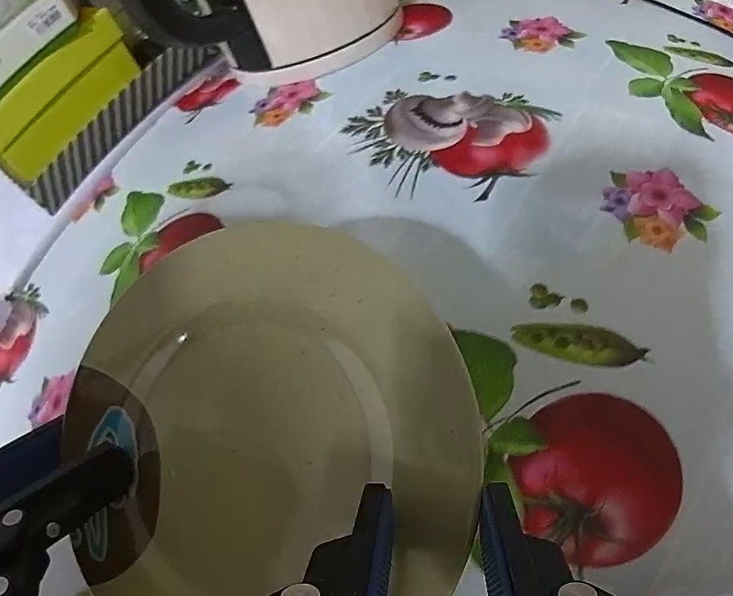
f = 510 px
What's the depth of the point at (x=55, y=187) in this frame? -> 35.9 centimeters, roughly.
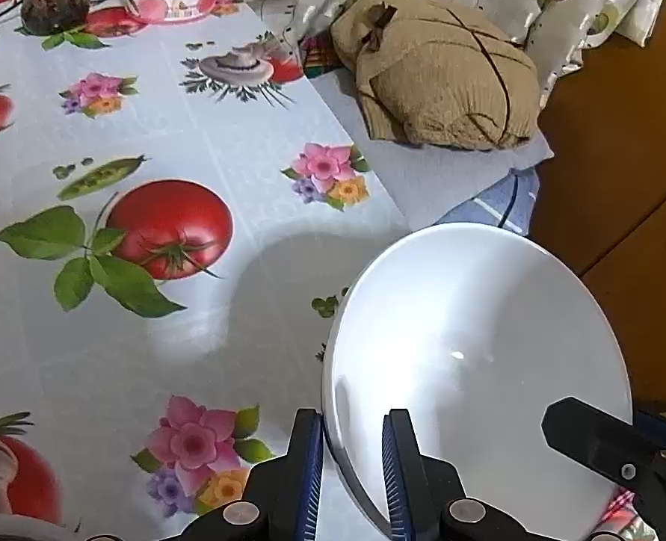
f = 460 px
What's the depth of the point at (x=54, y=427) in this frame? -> 16.2 centimeters, roughly.
